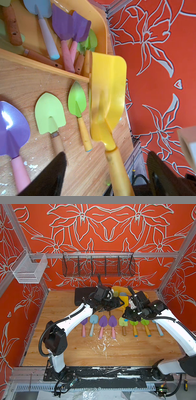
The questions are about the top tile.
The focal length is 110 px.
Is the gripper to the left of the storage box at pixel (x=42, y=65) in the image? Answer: nope
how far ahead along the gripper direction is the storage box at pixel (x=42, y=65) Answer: Close to 0.172 meters.
